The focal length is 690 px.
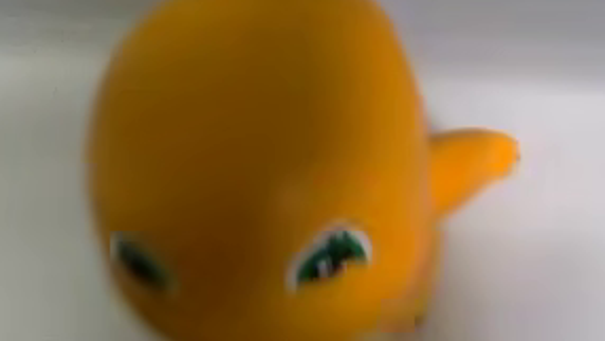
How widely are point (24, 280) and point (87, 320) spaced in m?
0.029

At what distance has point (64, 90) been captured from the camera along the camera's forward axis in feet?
0.910

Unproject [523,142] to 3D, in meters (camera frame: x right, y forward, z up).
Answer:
(0.078, 0.237, 0.010)

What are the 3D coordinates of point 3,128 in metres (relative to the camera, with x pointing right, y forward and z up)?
(-0.113, 0.274, 0.016)

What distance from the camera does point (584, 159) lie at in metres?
0.230

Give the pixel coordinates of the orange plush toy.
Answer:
[265,166]

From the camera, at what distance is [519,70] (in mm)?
248

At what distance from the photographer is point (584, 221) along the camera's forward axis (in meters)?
0.222

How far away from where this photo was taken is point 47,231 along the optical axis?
0.252 metres

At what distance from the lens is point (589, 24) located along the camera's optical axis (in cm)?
25.1

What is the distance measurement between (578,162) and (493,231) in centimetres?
4.0

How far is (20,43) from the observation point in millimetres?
290

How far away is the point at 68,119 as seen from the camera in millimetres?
271
